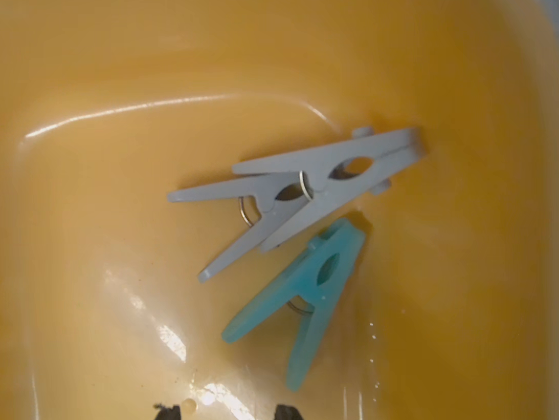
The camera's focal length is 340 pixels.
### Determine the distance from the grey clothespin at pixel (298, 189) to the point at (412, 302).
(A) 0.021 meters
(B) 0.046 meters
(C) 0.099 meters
(B)

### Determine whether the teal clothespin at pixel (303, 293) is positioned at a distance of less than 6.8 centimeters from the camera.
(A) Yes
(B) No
(B)

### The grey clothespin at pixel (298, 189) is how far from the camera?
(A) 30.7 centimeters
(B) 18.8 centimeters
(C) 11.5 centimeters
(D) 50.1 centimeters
(C)

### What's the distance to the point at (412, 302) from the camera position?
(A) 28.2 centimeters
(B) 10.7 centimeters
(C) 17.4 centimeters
(B)

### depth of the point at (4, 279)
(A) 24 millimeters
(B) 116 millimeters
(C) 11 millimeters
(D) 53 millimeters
(B)

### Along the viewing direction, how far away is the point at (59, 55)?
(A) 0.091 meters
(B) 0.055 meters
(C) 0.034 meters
(A)

